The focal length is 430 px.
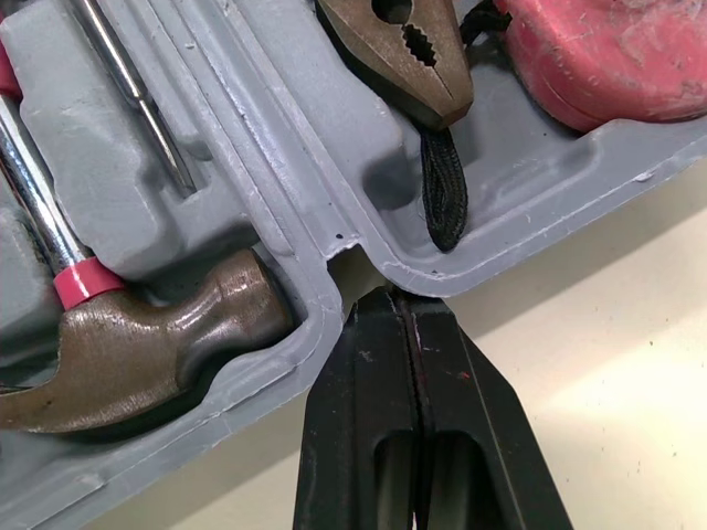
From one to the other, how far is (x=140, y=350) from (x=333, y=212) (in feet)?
0.17

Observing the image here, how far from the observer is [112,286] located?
0.10 metres

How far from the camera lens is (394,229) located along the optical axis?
103 mm

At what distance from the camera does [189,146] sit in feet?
0.32

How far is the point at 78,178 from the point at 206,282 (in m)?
0.04

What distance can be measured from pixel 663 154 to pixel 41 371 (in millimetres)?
144

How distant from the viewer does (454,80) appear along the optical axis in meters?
0.09

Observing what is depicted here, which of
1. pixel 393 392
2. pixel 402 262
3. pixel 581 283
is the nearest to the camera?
pixel 393 392

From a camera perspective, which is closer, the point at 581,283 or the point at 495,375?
the point at 495,375

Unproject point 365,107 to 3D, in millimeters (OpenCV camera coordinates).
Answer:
(3, -37, 94)

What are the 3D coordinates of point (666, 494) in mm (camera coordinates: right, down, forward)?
(79, 55, 108)

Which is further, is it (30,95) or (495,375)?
(30,95)

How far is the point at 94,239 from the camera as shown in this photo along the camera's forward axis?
9.5 cm

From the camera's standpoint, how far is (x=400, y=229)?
0.10 meters

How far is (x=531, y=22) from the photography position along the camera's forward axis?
3.61 inches

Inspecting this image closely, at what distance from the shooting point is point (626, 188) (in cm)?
8.4

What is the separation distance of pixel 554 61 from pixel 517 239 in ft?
0.13

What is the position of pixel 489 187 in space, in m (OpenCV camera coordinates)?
(0.035, -0.022, 0.108)

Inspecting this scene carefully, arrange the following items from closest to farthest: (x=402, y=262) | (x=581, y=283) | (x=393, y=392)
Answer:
1. (x=393, y=392)
2. (x=402, y=262)
3. (x=581, y=283)

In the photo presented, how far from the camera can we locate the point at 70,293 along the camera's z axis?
9.6cm

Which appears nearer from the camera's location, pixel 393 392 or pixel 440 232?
pixel 393 392

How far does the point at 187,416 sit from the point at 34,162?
6.9 cm

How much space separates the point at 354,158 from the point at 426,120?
0.02 metres
